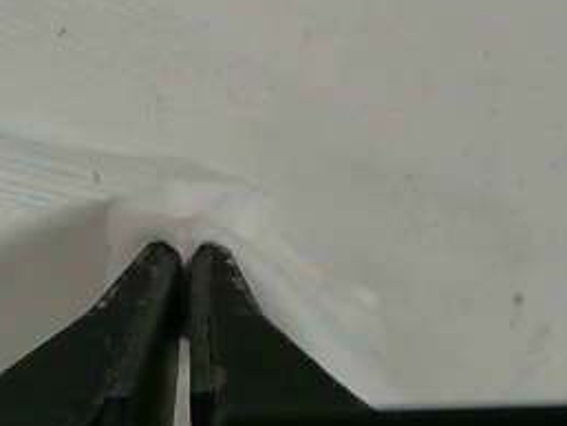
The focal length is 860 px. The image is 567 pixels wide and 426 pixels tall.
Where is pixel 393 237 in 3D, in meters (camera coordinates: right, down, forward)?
(0.060, 0.013, 0.486)

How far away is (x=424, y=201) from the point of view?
507mm

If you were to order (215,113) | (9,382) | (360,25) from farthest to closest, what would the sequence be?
(360,25), (215,113), (9,382)

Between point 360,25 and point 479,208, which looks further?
point 479,208

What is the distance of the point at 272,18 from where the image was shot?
0.448m

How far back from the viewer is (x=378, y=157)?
0.487 m

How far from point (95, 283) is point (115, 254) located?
0.62 inches

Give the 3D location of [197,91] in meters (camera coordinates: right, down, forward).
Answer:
(-0.042, -0.058, 0.408)

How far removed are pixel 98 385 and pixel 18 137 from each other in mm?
277

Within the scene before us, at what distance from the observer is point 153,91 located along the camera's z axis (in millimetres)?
391

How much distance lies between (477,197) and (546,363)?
11.6 centimetres

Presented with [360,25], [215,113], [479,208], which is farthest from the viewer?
[479,208]

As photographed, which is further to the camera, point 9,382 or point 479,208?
point 479,208

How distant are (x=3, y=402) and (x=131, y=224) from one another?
29.5 centimetres

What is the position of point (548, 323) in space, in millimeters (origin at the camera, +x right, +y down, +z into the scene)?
(168, 70, 571)

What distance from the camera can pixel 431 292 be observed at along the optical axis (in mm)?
499

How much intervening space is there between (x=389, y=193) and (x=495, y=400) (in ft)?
0.466

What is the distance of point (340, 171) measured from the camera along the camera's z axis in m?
0.465

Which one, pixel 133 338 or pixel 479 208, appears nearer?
pixel 133 338

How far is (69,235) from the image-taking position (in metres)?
0.353

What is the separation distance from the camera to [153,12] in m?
0.397

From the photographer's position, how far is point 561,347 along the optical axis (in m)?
0.578

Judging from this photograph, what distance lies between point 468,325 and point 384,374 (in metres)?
0.080
